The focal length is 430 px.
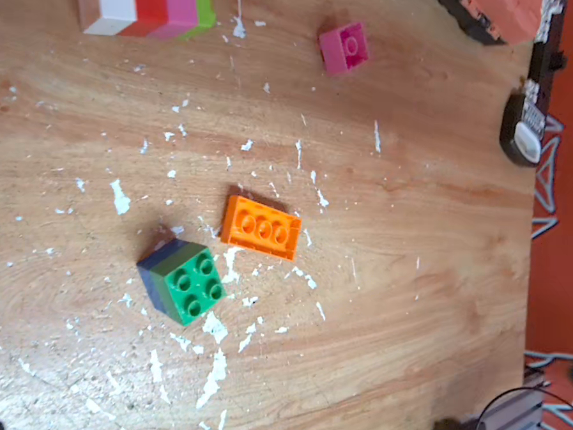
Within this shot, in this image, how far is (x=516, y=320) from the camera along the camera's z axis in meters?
0.658

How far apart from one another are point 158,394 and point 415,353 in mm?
302

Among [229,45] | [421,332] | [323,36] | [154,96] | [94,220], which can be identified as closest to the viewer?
[94,220]

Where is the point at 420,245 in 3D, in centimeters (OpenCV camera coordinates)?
(13.3, 2.8, 47.5)

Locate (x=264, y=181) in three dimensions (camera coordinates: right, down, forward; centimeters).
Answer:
(-1.8, -2.4, 32.2)

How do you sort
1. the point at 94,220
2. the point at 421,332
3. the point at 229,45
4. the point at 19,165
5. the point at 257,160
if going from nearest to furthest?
the point at 19,165
the point at 94,220
the point at 229,45
the point at 257,160
the point at 421,332

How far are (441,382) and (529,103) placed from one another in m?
0.350

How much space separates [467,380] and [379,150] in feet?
1.026

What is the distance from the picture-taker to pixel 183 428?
0.287 meters

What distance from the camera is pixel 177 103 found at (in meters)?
0.265

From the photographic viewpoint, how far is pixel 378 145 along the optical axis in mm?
414

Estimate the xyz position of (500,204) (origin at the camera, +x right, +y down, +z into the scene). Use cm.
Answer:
(26.4, -1.4, 59.9)

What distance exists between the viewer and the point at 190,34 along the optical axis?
0.821 ft

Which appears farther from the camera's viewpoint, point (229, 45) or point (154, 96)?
point (229, 45)

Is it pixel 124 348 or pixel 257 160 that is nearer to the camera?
pixel 124 348

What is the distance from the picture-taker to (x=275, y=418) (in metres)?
0.346

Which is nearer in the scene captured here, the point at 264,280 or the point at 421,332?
the point at 264,280

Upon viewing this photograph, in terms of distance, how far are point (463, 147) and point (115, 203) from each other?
0.415 m

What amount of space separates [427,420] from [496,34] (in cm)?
39.5

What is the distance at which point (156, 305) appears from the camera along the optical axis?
258mm

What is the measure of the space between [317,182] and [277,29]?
0.117 meters

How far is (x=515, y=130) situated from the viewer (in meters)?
0.583

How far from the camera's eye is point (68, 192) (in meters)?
0.221
